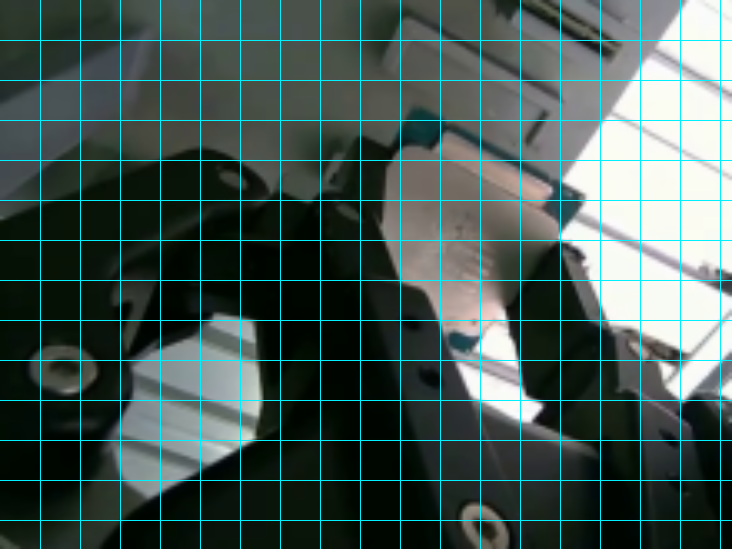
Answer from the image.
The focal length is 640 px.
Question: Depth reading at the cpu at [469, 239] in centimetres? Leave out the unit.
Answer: 14.3

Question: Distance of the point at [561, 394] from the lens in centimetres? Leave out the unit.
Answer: 12.2

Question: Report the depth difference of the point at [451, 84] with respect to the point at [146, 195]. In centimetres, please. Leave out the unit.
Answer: 9.6

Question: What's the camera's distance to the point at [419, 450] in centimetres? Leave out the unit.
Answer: 6.6

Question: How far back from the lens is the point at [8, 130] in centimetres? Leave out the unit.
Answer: 14.4

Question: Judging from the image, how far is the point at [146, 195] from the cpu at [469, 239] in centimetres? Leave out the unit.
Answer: 7.3

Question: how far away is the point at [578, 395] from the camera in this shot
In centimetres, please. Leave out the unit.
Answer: 11.4

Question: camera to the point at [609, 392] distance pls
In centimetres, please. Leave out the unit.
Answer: 10.3

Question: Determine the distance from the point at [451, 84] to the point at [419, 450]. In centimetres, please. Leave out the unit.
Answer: 14.7

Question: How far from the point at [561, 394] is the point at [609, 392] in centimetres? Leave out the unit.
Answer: 1.9

